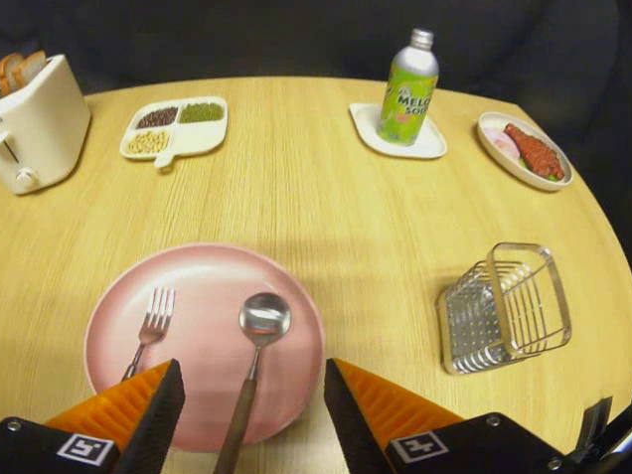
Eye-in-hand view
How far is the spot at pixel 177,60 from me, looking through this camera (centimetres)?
56.1 cm

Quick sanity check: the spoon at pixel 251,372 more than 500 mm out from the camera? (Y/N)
N

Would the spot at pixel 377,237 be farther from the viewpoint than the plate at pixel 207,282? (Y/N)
Y

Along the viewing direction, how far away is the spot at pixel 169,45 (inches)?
20.6 in

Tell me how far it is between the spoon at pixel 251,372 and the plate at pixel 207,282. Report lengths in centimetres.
10.5 cm

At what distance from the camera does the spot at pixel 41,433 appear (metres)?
0.051 m

